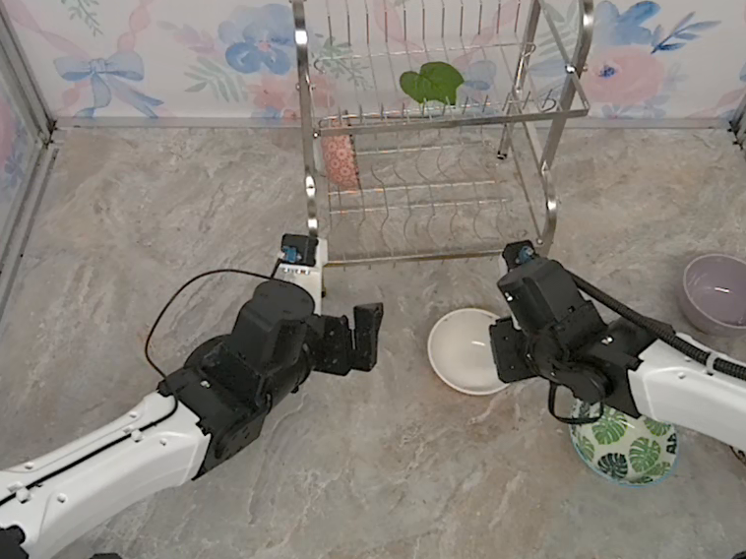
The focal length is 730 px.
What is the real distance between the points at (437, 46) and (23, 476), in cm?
85.2
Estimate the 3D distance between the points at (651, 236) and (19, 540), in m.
0.93
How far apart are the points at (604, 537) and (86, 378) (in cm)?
65.5
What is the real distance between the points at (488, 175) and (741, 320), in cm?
40.2
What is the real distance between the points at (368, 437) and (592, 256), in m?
0.43
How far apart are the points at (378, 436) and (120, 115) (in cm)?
70.7
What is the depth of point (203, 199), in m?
1.13
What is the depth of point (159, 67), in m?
1.18
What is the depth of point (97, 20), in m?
1.12
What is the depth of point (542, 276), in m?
0.69
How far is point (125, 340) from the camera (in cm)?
98.4
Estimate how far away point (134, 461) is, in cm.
53.2
